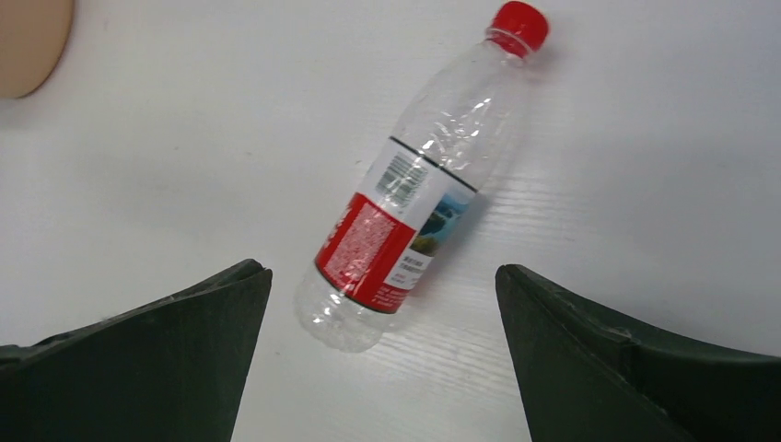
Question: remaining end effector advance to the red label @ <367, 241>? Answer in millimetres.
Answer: Still 51 millimetres.

